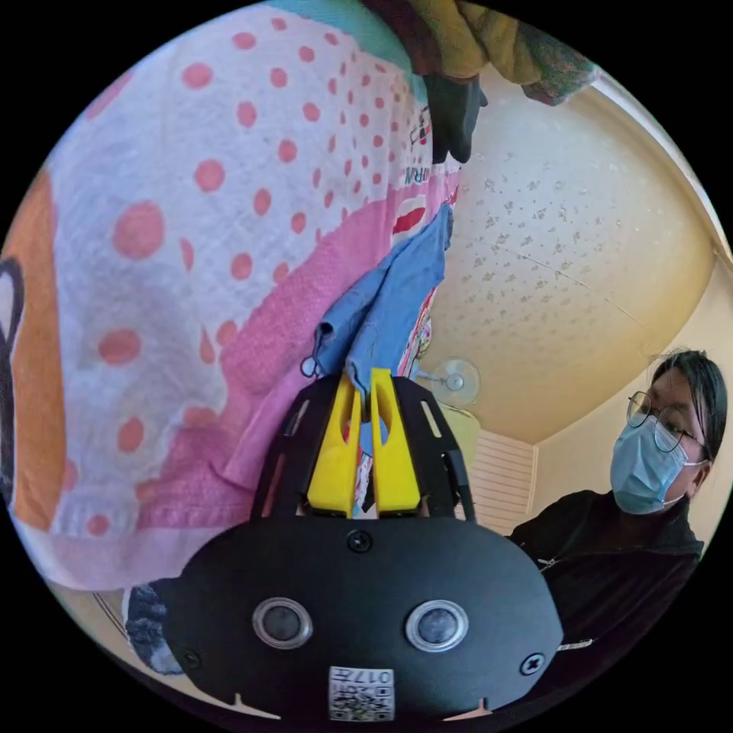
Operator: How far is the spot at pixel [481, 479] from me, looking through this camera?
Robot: 255 centimeters
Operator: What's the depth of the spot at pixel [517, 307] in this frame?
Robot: 139 centimeters
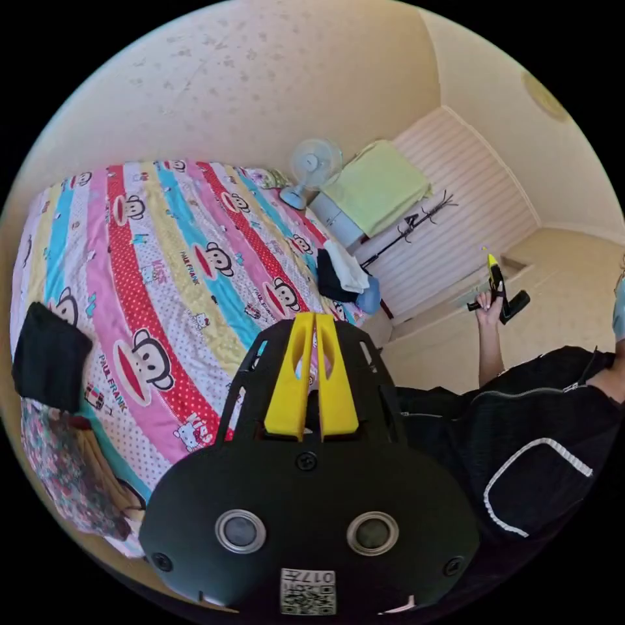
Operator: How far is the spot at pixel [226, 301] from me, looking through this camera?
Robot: 66 centimeters
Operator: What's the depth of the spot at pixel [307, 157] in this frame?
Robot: 107 centimeters
